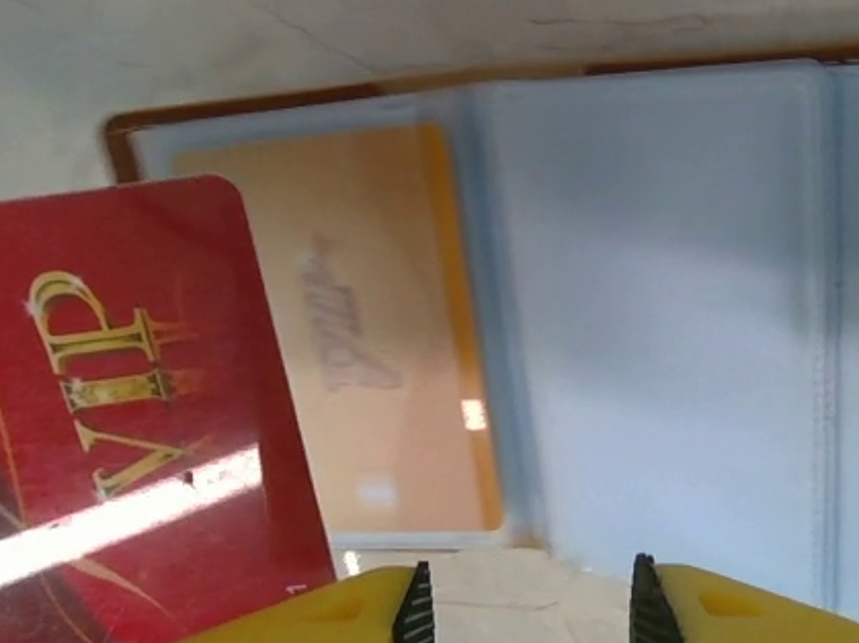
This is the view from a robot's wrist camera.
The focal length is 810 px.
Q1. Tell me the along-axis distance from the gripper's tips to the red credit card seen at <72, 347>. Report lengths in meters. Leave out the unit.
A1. 0.010

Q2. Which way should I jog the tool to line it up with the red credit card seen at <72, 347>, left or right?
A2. left

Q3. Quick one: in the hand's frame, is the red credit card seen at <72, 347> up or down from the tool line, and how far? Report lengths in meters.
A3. up by 0.029

